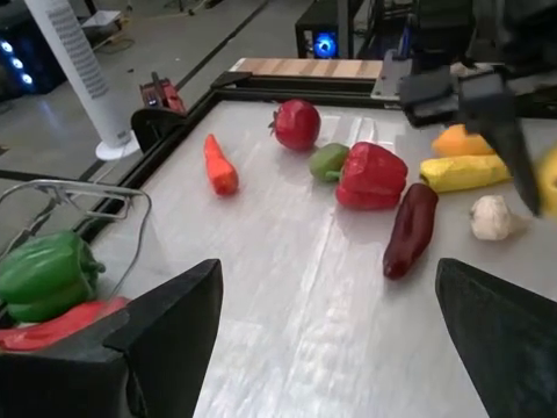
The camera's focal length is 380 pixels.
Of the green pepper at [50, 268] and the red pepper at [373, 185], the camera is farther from the red pepper.
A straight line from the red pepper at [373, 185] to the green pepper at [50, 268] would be 326 mm long.
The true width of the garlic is 44 mm.
